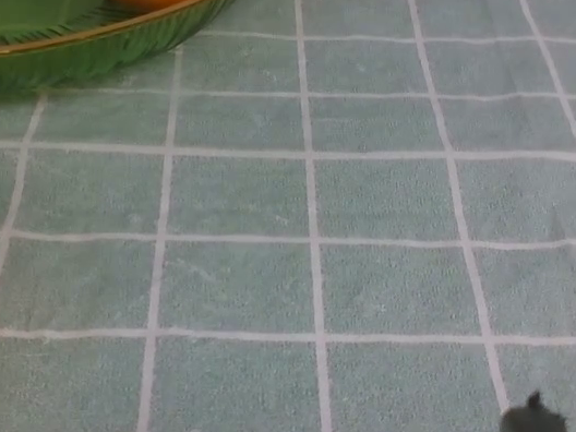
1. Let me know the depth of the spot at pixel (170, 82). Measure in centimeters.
37.5 centimeters
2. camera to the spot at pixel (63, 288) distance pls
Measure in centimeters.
29.2 centimeters
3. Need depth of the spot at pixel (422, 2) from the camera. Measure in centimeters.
43.0 centimeters
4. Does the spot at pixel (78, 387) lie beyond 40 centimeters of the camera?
No
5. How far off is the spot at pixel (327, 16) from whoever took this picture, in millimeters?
417 millimeters
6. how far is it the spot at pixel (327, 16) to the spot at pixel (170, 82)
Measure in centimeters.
8.1 centimeters
